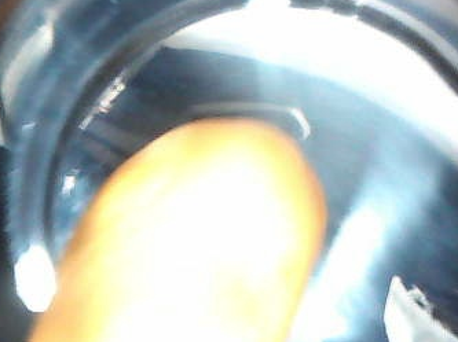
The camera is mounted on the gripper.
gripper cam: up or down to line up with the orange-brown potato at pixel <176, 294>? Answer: up
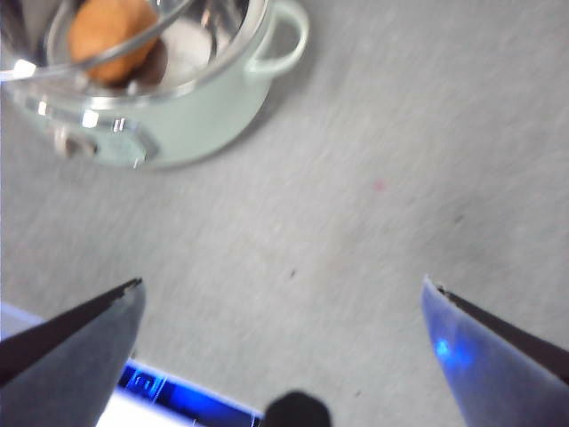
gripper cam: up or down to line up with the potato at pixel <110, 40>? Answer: up
